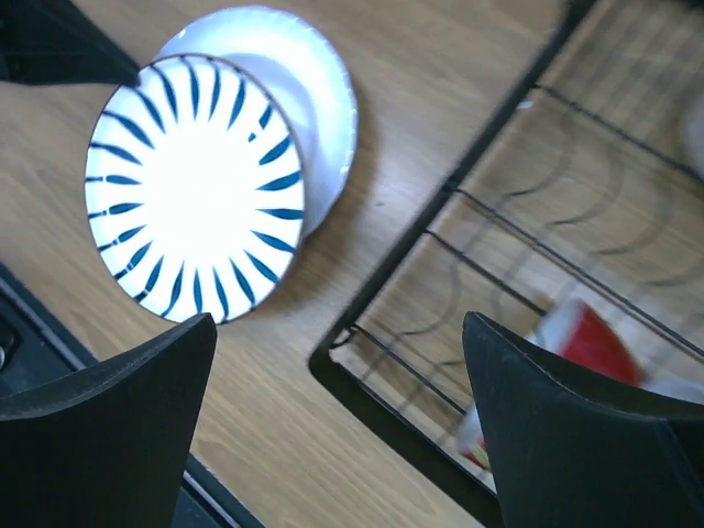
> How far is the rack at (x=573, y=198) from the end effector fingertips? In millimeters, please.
About 239 millimeters from the rack at (x=573, y=198).
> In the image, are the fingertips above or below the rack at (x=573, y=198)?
In the image, the fingertips are below the rack at (x=573, y=198).
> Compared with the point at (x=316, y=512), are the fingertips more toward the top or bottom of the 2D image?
The fingertips are closer to the top edge than the point at (x=316, y=512).
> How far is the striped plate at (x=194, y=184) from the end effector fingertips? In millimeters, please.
About 237 millimeters from the striped plate at (x=194, y=184).
